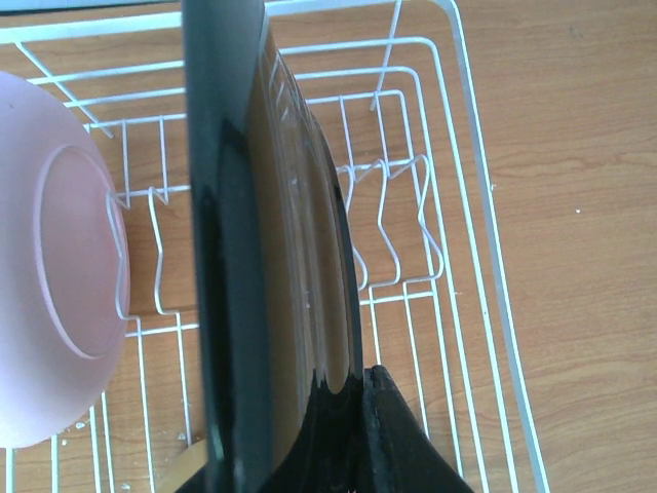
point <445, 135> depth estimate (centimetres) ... 35.6
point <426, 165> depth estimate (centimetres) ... 34.9
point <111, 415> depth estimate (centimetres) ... 31.4
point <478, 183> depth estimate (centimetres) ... 32.7
